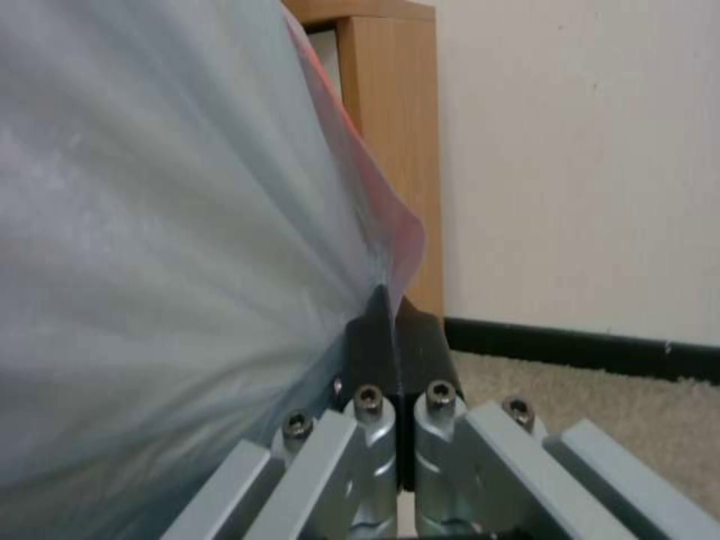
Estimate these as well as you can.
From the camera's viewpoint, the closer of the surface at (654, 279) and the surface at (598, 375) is the surface at (654, 279).
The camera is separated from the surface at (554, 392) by 618 mm.
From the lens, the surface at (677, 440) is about 525 mm away.
